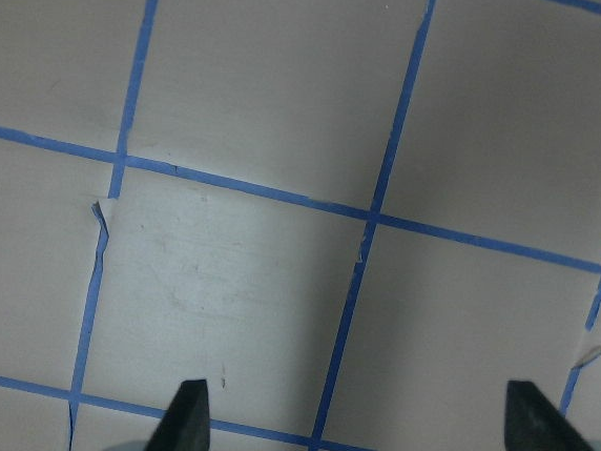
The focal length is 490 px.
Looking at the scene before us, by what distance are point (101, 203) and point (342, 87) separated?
0.814 ft

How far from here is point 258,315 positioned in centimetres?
48.0

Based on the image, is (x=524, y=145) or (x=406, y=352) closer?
(x=524, y=145)

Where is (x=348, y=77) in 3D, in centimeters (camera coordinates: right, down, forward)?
(4.4, -13.6, 44.3)

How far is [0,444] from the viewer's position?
499 millimetres

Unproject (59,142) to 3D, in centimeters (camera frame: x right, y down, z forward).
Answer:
(-22.0, -7.6, 45.1)

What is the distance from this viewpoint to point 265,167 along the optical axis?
0.456 m

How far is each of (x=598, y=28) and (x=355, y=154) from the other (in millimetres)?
253

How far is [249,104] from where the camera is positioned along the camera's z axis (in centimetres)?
44.7

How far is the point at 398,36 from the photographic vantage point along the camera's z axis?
438 mm

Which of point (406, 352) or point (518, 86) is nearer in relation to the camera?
point (518, 86)

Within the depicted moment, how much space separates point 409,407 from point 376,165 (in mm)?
249

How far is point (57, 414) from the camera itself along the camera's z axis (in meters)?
0.495

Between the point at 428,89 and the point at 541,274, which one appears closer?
the point at 428,89

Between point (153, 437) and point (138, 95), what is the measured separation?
15.19 inches

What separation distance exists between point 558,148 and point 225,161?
31.6cm

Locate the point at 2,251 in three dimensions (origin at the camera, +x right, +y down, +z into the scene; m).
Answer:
(-0.280, 0.025, 0.467)

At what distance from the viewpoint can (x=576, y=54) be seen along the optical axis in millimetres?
442

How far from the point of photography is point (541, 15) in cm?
43.7

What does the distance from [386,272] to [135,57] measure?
1.005ft

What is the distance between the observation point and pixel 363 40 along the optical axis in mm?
438
